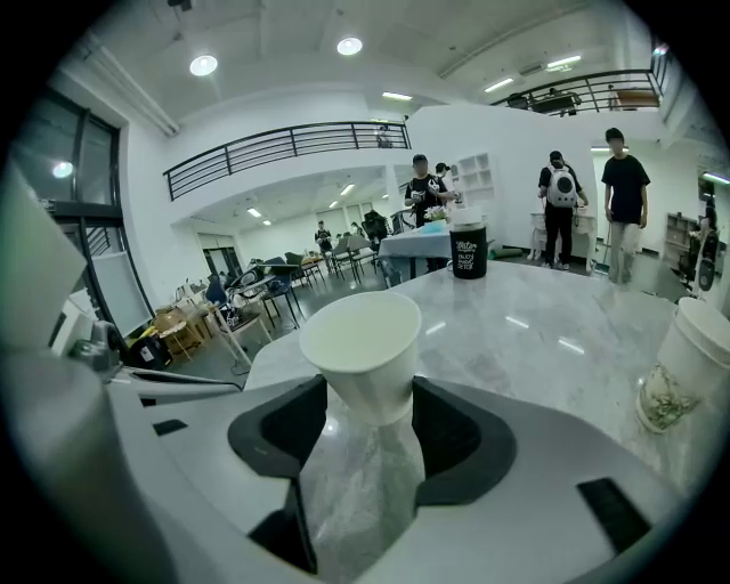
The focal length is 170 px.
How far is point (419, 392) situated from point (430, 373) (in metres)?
0.105

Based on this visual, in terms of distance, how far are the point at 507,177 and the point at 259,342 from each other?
454.2 centimetres

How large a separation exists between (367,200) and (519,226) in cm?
434.3

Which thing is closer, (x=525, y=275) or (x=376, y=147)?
(x=525, y=275)

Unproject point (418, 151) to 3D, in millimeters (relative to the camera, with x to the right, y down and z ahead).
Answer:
(1263, -3687, 3575)

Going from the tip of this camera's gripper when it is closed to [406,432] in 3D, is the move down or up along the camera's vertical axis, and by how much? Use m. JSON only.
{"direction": "down", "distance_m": 0.063}

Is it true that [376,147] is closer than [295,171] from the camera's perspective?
No

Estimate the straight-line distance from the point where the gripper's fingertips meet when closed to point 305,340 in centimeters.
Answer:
4.3

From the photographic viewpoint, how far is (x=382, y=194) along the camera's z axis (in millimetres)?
5233

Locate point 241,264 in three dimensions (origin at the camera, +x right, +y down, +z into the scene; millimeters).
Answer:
(-4038, -975, 4693)

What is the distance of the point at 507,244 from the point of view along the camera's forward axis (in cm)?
267.4

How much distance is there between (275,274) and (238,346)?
79.7 centimetres

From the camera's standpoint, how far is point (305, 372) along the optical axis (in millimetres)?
215

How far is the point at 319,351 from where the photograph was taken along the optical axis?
82 millimetres

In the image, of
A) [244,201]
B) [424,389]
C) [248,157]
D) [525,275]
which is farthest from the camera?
[244,201]

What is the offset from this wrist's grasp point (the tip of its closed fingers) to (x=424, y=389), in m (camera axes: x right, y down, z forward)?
(0.035, -0.006, -0.030)

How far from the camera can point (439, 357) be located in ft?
0.619

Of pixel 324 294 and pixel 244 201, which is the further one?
pixel 244 201

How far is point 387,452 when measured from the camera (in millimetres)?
108

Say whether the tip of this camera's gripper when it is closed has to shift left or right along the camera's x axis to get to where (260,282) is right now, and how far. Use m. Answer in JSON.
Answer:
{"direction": "left", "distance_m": 1.043}

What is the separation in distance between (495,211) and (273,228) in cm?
585.1

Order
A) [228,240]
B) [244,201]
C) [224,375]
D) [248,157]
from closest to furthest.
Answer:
1. [224,375]
2. [248,157]
3. [244,201]
4. [228,240]

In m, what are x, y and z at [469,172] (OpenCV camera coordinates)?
(1.957, -2.377, 2.658)

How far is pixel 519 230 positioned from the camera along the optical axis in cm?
237.1

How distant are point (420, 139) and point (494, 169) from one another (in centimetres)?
220.2

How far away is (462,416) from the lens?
0.055 meters

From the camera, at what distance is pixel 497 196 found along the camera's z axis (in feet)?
7.885
